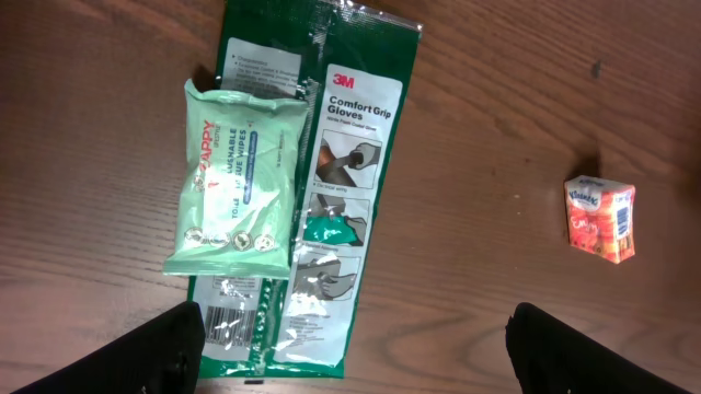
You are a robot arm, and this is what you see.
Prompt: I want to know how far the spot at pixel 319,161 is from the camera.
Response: 0.261 meters

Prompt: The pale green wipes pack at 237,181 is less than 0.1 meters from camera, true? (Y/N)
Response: N

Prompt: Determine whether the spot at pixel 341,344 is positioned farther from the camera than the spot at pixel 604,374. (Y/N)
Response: Y

